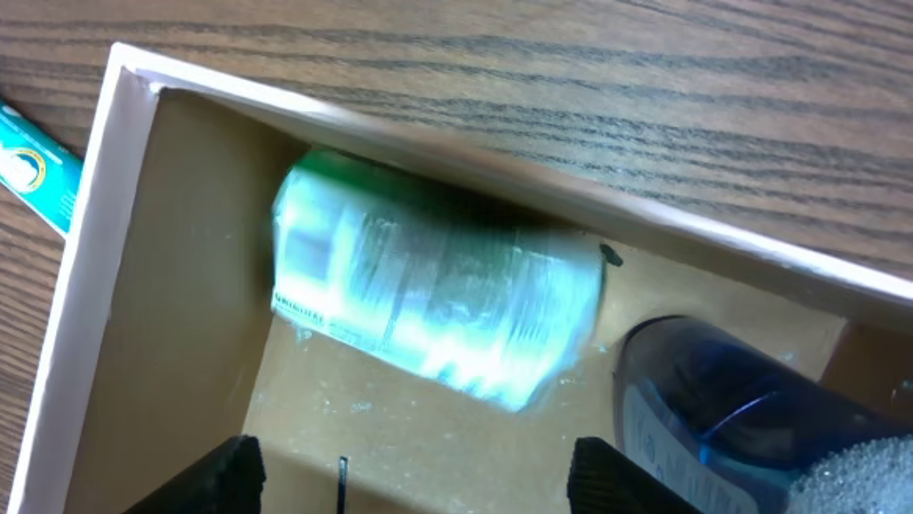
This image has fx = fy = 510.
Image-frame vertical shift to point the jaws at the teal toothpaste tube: up
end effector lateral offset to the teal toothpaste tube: left by 0.139 meters
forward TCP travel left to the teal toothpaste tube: 0.106 meters
